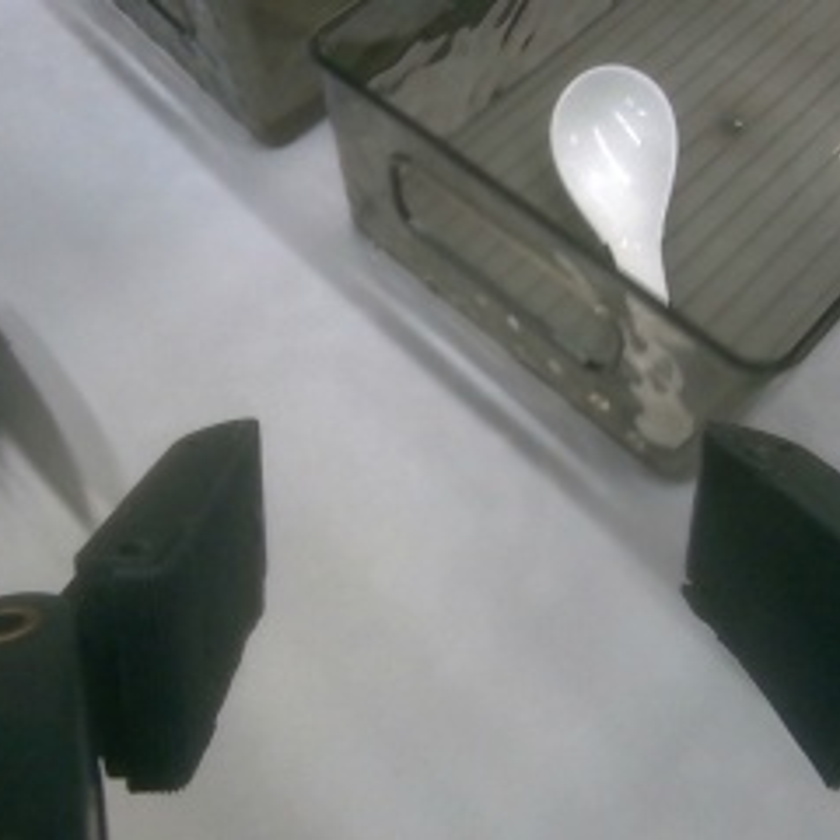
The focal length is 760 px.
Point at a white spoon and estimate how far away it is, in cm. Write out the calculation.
Location: (614, 127)
Edges: (565, 183), (670, 183)
Apparent size = 670 - 565 = 105 px
Actual size ≈ 3.5 cm
Distance from the camera = focal length × actual size / apparent size = 760 × 3.5 / 105 = 25.3 cm
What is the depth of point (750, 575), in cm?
8.6
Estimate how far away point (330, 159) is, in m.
0.29
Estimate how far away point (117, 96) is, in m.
0.31
